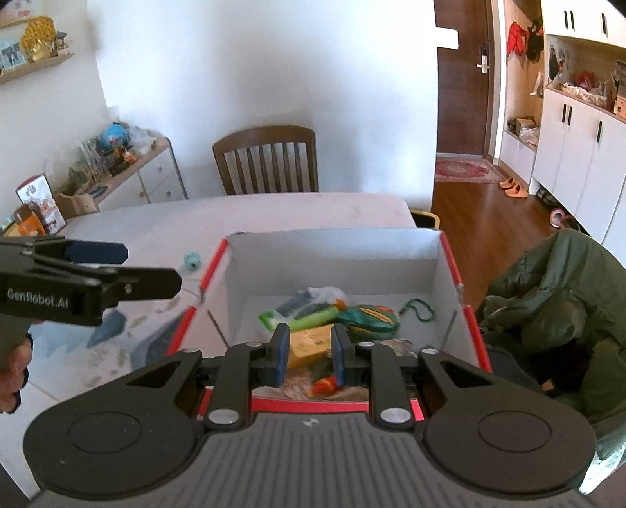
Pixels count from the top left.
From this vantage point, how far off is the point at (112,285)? approx. 11.6 cm
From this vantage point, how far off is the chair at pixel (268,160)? approx. 123.8 cm
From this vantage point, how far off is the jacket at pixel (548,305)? approx. 46.5 cm
